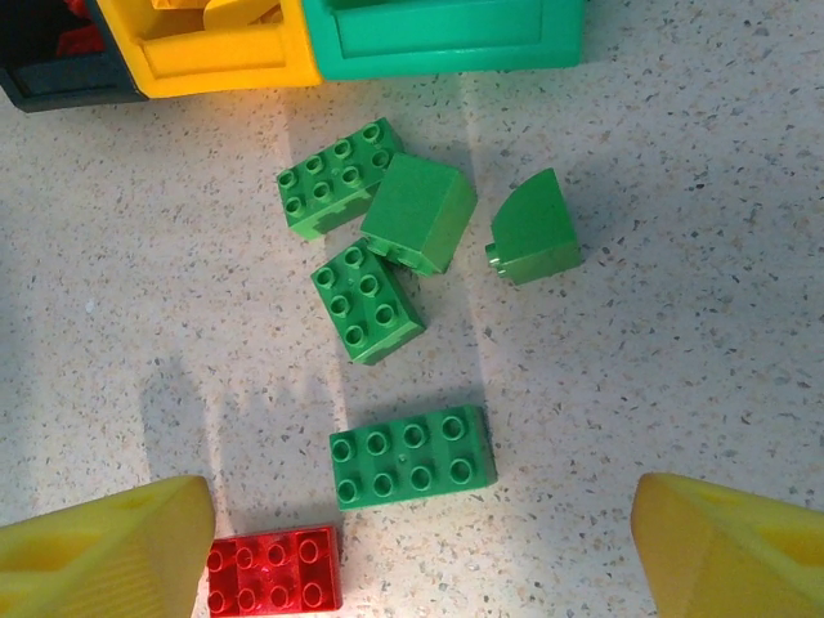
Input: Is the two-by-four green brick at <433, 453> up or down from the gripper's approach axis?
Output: down
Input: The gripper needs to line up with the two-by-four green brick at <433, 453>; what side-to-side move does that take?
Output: right 0.006 m
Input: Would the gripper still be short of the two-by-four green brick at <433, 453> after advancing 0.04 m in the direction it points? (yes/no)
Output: yes
